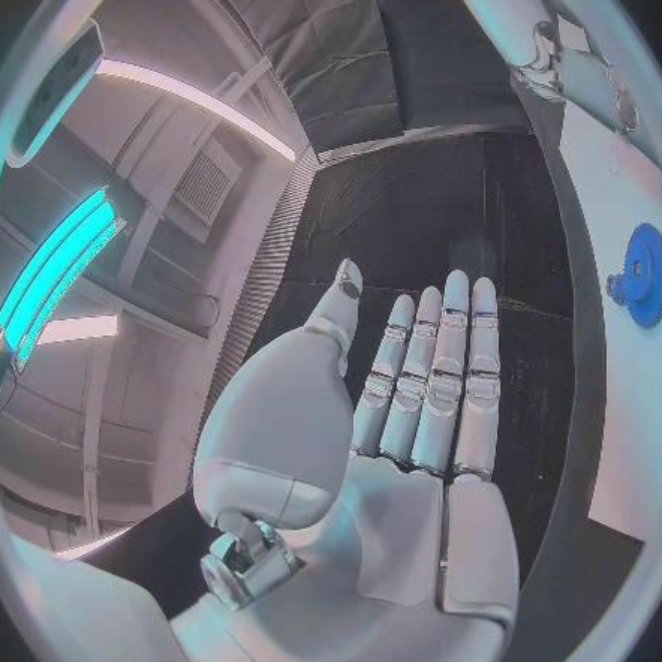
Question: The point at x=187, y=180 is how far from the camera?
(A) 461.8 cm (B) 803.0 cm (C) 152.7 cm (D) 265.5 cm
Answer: (C)

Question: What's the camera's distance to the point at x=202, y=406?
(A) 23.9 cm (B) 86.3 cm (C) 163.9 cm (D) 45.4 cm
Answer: (C)

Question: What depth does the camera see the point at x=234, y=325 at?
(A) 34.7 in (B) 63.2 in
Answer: (B)

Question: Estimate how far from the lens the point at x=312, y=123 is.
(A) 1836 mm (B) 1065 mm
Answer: (B)

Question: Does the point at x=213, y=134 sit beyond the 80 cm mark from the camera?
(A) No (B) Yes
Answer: (B)

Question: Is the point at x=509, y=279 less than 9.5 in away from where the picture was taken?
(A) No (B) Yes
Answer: (A)

